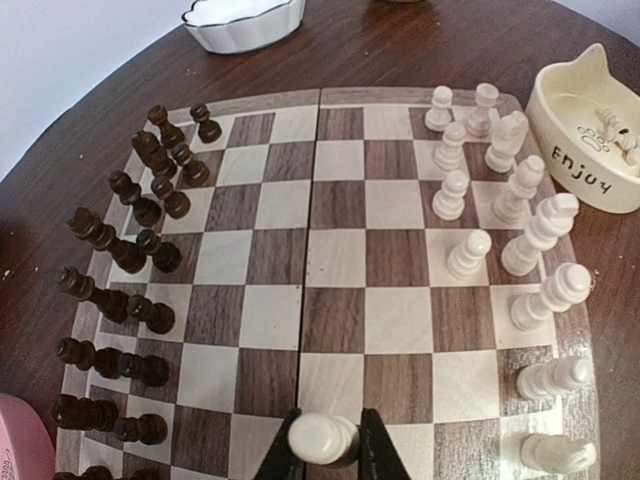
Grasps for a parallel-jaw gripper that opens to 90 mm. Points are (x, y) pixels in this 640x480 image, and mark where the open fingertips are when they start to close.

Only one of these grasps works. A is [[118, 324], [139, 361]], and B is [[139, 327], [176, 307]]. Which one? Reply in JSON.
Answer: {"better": "B", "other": "misses"}

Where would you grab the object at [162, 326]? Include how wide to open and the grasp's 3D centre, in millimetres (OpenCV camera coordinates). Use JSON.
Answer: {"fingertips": [[145, 290], [174, 343]], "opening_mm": 35, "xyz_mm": [-84, 33, 150]}

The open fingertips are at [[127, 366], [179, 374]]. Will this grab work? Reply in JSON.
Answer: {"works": true}

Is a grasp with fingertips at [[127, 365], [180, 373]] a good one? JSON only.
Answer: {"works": true}

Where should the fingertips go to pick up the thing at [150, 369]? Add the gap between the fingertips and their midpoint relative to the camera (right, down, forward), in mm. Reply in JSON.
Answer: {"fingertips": [[128, 342], [185, 388]], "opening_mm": 42, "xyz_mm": [-83, 55, 139]}

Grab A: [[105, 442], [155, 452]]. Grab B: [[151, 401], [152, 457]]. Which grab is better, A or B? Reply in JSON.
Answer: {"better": "B", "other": "blocked"}

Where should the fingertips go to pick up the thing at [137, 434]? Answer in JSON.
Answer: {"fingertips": [[139, 403], [158, 454]]}

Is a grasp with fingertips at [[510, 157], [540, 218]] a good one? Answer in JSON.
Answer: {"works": false, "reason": "finger_hits_object"}

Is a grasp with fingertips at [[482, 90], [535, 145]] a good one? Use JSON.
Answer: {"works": false, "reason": "misses"}

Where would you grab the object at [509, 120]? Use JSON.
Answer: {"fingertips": [[490, 129], [516, 183]]}

